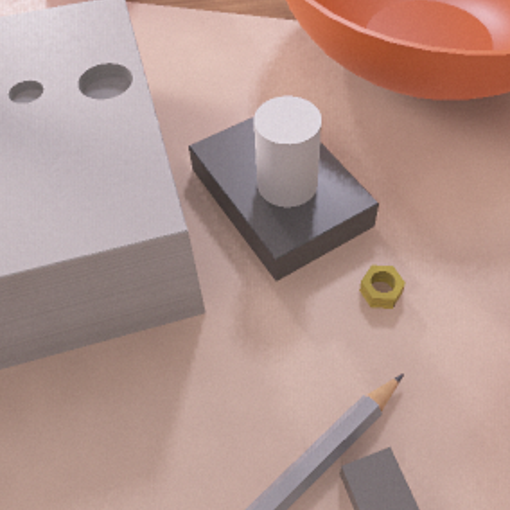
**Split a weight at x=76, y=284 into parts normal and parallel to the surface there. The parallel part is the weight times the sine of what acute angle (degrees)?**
~90°

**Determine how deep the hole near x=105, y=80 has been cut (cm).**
~0.8 cm

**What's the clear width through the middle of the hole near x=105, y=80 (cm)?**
~2.2 cm

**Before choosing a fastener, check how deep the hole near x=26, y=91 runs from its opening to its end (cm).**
~0.5 cm

